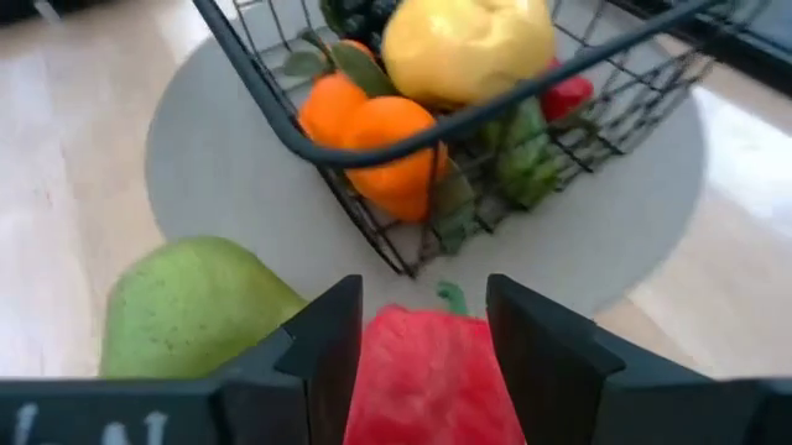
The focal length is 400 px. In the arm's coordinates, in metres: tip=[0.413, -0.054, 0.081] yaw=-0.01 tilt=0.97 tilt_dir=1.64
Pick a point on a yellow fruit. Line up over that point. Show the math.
Yellow fruit: at (464, 45)
Spot straight below the gripper: (439, 374)
Gap right in the picture ≈ 0.018 m
Gap up in the picture ≈ 0.109 m
Picture right, in the arm's axes = (cos(yaw), sin(yaw)) = (cos(-0.01), sin(-0.01)) = (1.000, -0.010)
Picture up, in the arm's axes = (-sin(yaw), cos(yaw)) = (0.010, 1.000)
Move = gap right × picture right + gap up × picture up = 0.018 × (1.000, -0.010) + 0.109 × (0.010, 1.000) = (0.019, 0.109) m
Target = tip + move = (0.413, -0.054) + (0.019, 0.109) = (0.432, 0.055) m
Distance to move = √(0.019² + 0.109²) = 0.111 m
Lined up before the move (within 0.02 m)? 0.111 ≥ 0.02, so no
